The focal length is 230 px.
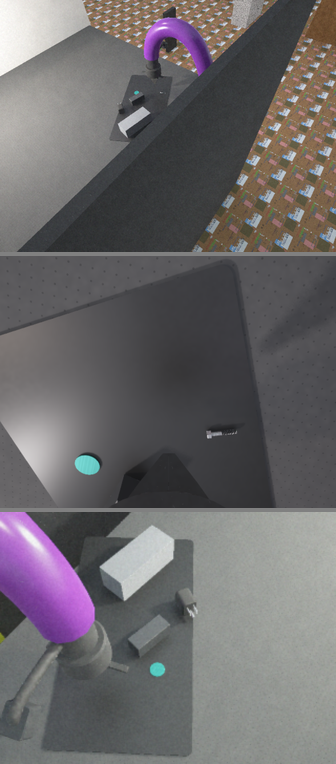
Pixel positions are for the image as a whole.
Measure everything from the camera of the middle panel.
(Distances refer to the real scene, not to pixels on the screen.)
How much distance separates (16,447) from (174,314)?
0.665 ft

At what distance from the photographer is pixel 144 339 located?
17.5cm

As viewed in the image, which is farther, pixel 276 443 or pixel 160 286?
pixel 276 443

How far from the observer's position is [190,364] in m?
0.182

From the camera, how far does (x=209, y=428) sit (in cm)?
20.7

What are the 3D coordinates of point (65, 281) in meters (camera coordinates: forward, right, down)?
(0.163, -0.073, -0.072)

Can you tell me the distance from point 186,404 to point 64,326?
0.377ft

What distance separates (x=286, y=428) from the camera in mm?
207

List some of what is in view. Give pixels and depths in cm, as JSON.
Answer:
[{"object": "coin", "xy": [87, 464], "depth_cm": 22.8}, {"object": "bolt", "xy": [220, 433], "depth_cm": 20.3}]

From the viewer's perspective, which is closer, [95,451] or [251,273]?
[251,273]

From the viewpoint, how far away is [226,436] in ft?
0.688

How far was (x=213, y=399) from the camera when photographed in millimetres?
194

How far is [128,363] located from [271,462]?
165 millimetres

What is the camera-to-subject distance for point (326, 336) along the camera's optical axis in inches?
6.77

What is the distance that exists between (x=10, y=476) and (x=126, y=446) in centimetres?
13.7

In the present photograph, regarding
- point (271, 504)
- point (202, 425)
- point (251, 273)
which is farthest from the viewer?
point (271, 504)

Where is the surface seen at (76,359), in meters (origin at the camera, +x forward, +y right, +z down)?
(0.184, -0.074, -0.018)

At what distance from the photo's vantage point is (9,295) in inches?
6.62
